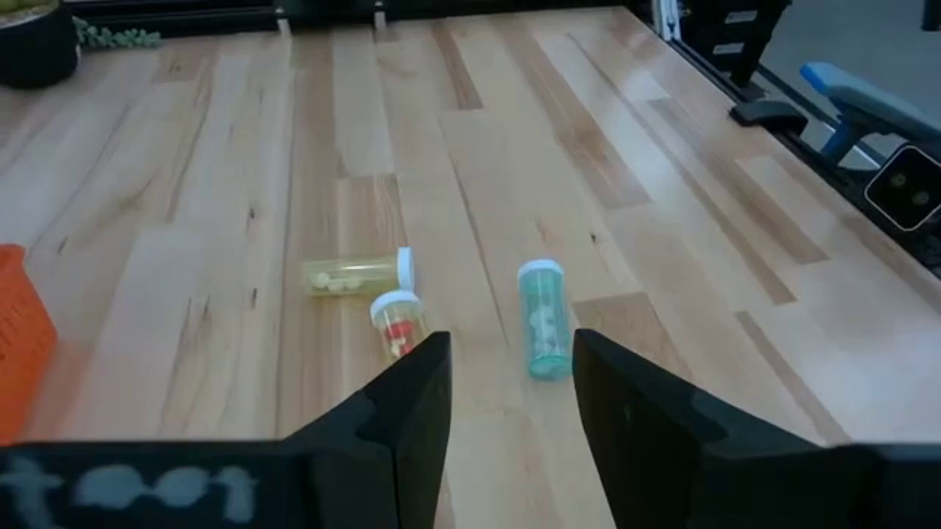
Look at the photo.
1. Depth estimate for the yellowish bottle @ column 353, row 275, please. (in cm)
About 27.9 centimeters
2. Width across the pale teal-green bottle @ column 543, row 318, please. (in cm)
About 2.5 centimeters
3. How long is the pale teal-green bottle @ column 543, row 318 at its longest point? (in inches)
About 2.6 inches
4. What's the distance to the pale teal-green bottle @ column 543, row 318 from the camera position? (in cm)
About 25.4 centimeters
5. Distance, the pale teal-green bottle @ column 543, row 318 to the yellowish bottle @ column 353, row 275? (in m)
About 0.112 meters
